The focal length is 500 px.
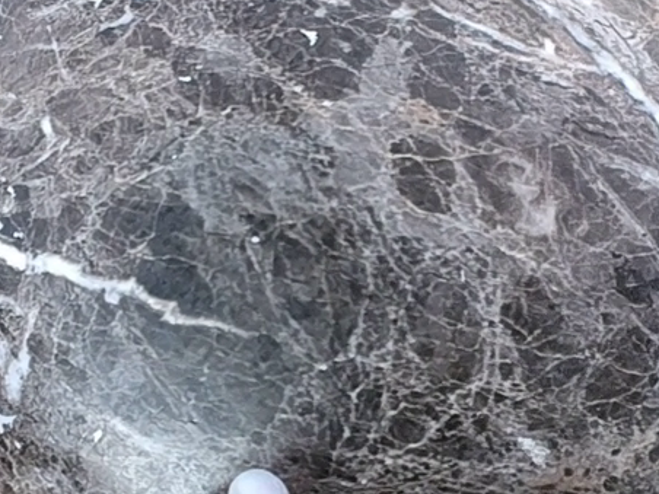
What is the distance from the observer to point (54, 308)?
11.8 centimetres

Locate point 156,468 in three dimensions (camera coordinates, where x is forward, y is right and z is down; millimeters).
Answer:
(106, -41, 53)

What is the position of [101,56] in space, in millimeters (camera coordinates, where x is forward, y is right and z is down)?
(133, -67, -59)

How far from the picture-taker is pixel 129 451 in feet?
0.355

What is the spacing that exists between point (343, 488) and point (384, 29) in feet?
0.369

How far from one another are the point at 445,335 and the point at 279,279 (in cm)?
3.9

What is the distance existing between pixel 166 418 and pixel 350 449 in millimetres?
44

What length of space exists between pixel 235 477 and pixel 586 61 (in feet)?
0.446

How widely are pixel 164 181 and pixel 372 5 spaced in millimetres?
73

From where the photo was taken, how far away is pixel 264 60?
0.125m

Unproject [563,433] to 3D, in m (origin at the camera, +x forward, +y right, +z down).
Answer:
(0.098, 0.053, 0.040)

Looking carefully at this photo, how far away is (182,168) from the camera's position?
121 millimetres

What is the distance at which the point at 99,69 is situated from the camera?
13.2 centimetres

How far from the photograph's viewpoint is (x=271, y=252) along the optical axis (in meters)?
0.114

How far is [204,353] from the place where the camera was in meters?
0.111

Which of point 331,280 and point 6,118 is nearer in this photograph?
point 331,280

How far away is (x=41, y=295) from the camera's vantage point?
11.9 cm

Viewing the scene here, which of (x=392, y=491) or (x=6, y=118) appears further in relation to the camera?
(x=6, y=118)

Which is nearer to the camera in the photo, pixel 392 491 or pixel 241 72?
pixel 392 491

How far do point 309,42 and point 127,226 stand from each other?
6.7 cm

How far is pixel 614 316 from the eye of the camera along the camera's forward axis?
0.102 m
